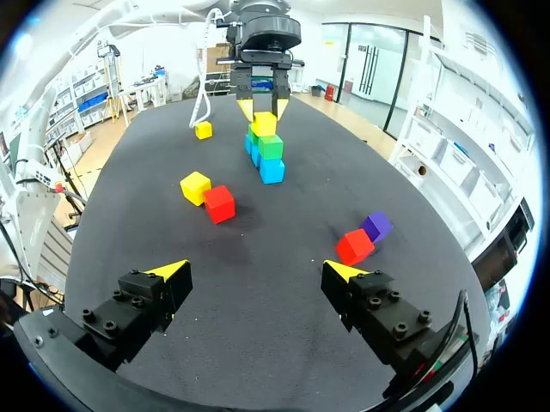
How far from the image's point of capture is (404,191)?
291 mm

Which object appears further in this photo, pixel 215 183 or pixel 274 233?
pixel 215 183

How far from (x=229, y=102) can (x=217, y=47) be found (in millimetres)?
2797

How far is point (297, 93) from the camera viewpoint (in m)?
3.748

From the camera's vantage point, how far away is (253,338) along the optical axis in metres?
0.127

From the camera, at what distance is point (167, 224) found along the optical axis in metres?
0.209

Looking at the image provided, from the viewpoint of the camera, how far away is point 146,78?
66.00 inches

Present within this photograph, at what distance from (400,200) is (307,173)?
0.189 metres

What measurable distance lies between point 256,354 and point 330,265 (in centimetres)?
10.9

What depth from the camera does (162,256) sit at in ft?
0.581

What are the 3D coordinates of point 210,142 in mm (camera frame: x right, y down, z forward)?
(-114, -124, 361)

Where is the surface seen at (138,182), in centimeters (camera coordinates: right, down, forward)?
(-21.7, -3.1, 26.2)

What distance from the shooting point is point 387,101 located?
2387mm

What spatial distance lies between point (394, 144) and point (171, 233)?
325.7 centimetres

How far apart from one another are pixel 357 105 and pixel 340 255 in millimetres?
4016

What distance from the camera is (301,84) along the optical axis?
3652mm

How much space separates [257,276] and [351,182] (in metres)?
0.231

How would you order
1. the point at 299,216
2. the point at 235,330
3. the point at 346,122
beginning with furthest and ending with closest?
the point at 346,122
the point at 299,216
the point at 235,330

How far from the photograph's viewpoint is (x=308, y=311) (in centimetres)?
14.8

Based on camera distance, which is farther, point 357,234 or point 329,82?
point 329,82

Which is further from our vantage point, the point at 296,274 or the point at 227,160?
the point at 227,160

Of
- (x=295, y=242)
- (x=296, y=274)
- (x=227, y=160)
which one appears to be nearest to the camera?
(x=296, y=274)

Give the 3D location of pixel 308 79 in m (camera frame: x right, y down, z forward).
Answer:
(1.097, -2.944, 3.606)
